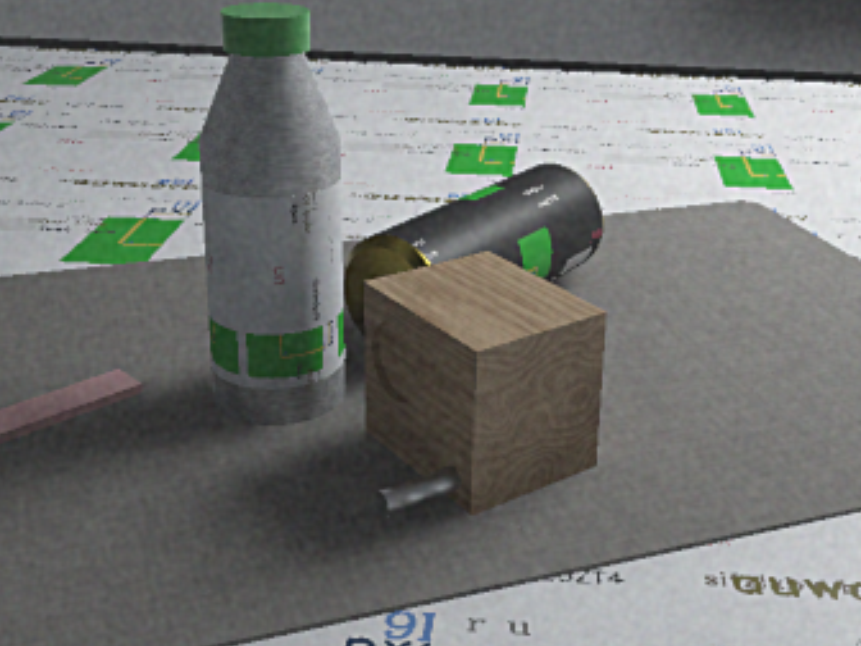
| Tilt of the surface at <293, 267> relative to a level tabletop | 90 deg |
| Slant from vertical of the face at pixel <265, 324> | 0 deg |
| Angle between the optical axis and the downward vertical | 65 deg |
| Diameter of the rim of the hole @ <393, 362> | 28 mm |
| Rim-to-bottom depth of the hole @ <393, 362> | 3 mm |
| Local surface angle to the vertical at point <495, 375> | 0 deg |
